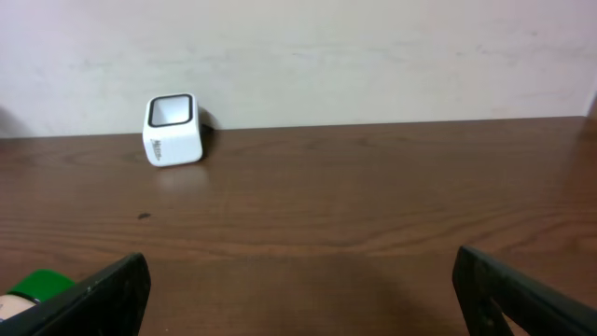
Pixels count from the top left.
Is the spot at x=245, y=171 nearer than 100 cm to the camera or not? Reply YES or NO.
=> YES
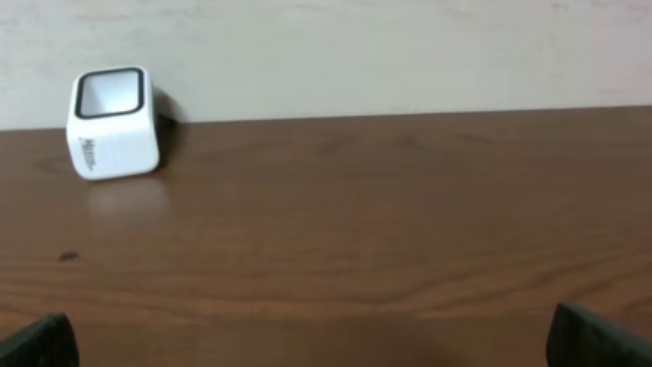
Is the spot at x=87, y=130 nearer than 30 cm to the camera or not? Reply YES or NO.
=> NO
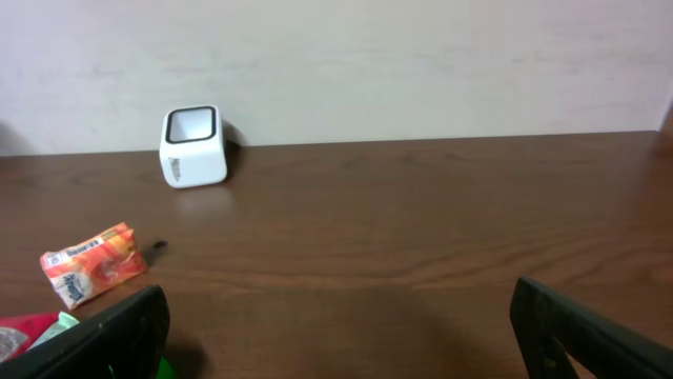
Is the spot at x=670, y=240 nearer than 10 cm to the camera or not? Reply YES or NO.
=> NO
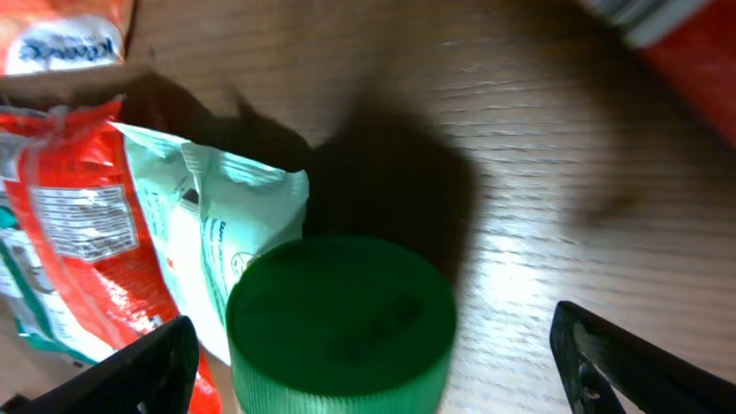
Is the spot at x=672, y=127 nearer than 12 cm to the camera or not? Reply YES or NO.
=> YES
